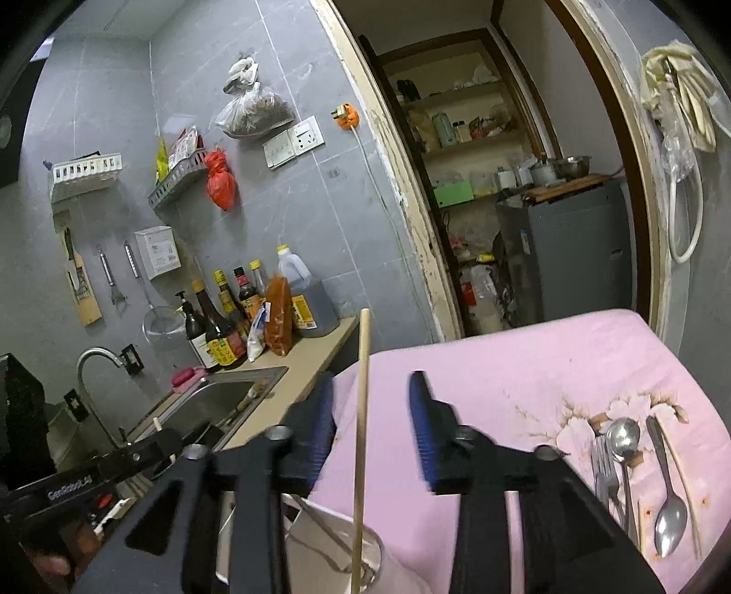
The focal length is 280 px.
Input: What is the true 3D distance from the pink cloth located at (525, 365) to the spot at (395, 132) (millimeters)? Roughly is fine. Tell me briefly.
Output: Roughly 589 mm in a straight line.
Input: What is the true 3D distance from the spot at (448, 480) to the white utensil holder located at (319, 543) (millimeters)? Roughly is fine. Tell me briefly.
Output: Roughly 129 mm in a straight line.
Input: What is the true 3D distance from the spot at (392, 176) to the spot at (433, 499) (millimeters)? Roughly is fine. Tell me briefly.
Output: Roughly 637 mm in a straight line.
Input: What is the true 3D distance from the spot at (297, 533) to the spot at (268, 270) (millimeters)? Roughly is fine. Tell me briefly.
Output: Roughly 769 mm in a straight line.
